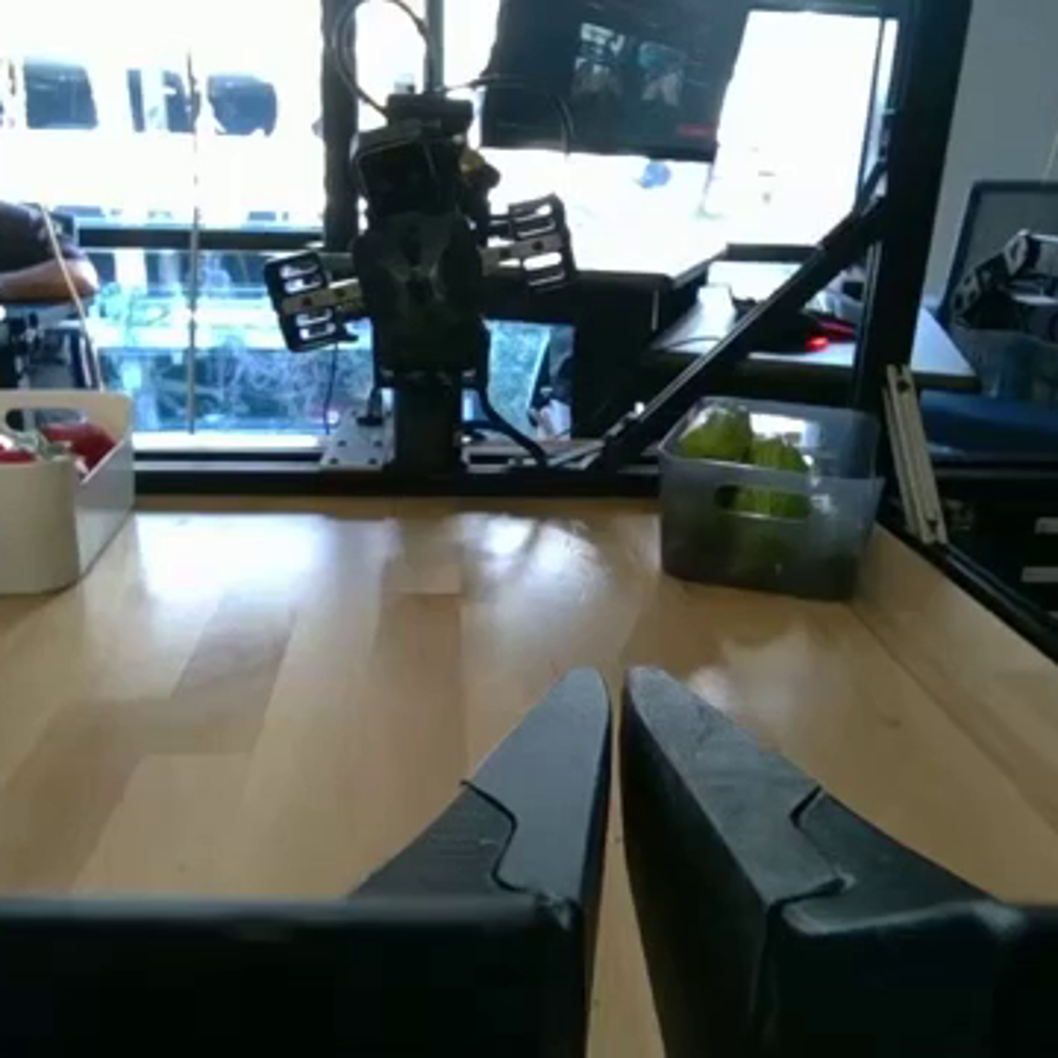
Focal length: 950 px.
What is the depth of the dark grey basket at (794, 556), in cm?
57.4
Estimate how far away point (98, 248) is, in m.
3.346
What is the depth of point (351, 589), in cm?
59.4
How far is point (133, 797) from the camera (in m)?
0.389
